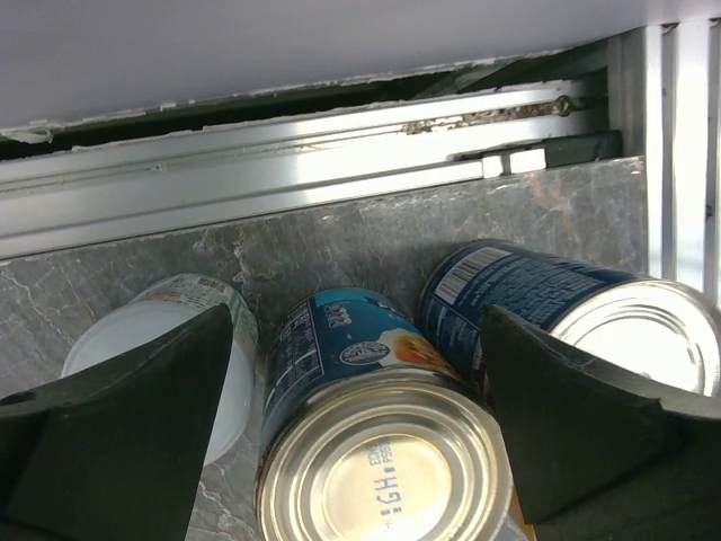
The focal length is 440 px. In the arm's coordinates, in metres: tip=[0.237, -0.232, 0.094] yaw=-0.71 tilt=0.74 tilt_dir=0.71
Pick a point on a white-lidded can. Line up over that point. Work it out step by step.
White-lidded can: pixel (176, 299)
Spot straight below the gripper: (333, 278)
Offset right in the image ≈ -0.064 m
Offset up in the image ≈ 0.004 m
Image right, in the arm's axes = (cos(yaw), sin(yaw)) = (cos(-0.71), sin(-0.71)) = (0.758, -0.652)
Image up, in the arm's axes = (-sin(yaw), cos(yaw)) = (0.652, 0.758)
Move = offset right × image right + offset up × image up = -0.064 × (0.758, -0.652) + 0.004 × (0.652, 0.758) = (-0.046, 0.045) m
New position = tip + move = (0.237, -0.232) + (-0.046, 0.045) = (0.191, -0.187) m
Distance to move = √((-0.046)² + 0.045²) = 0.064 m
Lined up already (within 0.02 m)? 0.064 ≥ 0.02, so no
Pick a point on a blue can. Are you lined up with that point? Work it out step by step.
Blue can: pixel (491, 273)
Spot straight below the gripper: (333, 278)
Offset right in the image ≈ 0.064 m
Offset up in the image ≈ 0.010 m
Image right, in the arm's axes = (cos(yaw), sin(yaw)) = (cos(-0.71), sin(-0.71)) = (0.758, -0.652)
Image up, in the arm's axes = (-sin(yaw), cos(yaw)) = (0.652, 0.758)
Move = offset right × image right + offset up × image up = 0.064 × (0.758, -0.652) + 0.010 × (0.652, 0.758) = (0.055, -0.034) m
New position = tip + move = (0.237, -0.232) + (0.055, -0.034) = (0.292, -0.266) m
Distance to move = √(0.055² + (-0.034)²) = 0.065 m
Lined up (within 0.02 m)? 0.065 ≥ 0.02, so no
